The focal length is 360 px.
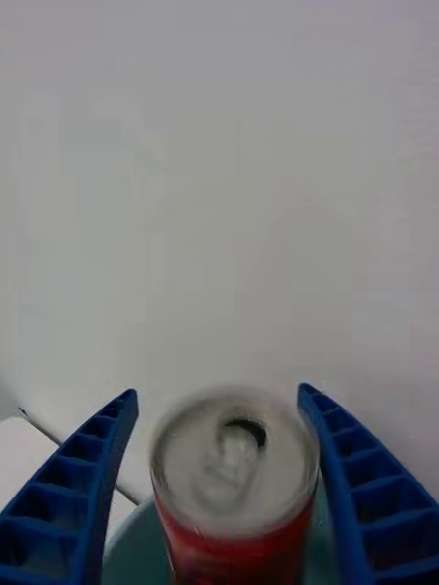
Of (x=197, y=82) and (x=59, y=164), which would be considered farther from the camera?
(x=59, y=164)

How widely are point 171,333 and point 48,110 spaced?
17.1 cm

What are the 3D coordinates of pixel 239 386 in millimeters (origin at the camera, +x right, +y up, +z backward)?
(15, -60, -236)

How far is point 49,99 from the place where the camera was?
0.757 feet

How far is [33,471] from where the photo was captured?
54.7cm

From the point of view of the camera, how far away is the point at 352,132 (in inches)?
5.14

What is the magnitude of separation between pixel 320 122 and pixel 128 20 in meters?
0.110

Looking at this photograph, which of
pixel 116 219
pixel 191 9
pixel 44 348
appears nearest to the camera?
pixel 191 9

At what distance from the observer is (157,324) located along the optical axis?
26.3 centimetres

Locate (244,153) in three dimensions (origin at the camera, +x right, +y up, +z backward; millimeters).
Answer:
(13, 64, -161)

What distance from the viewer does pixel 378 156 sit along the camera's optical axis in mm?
129

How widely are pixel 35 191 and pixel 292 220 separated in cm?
23.0

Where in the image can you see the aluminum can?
[232, 475]

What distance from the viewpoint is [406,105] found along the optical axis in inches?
4.63

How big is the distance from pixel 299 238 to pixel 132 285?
14.1 cm

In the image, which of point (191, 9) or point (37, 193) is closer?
point (191, 9)

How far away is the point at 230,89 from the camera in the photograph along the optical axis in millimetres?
153

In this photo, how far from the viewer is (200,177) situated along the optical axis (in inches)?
7.17
